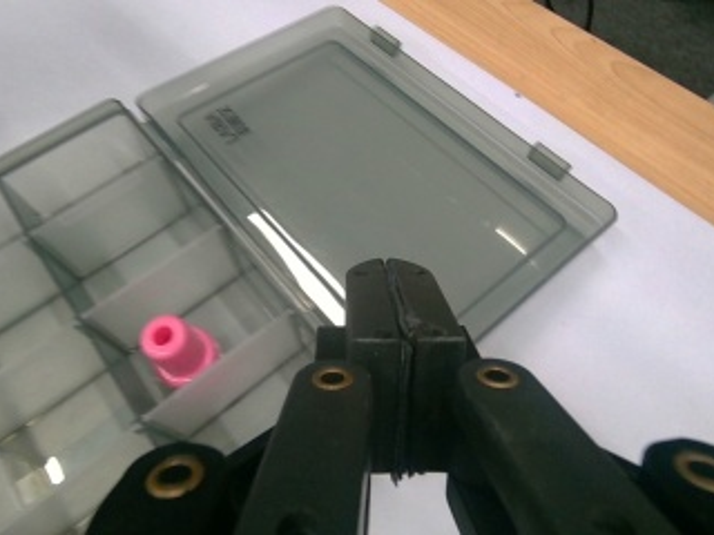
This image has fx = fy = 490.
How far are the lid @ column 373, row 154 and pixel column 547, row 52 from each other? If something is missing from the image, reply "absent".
15.7 centimetres
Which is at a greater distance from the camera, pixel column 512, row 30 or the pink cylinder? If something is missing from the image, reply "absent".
pixel column 512, row 30
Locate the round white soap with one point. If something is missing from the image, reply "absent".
absent
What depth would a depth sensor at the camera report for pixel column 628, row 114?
29.9 centimetres
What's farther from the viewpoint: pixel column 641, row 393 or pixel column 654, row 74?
pixel column 654, row 74
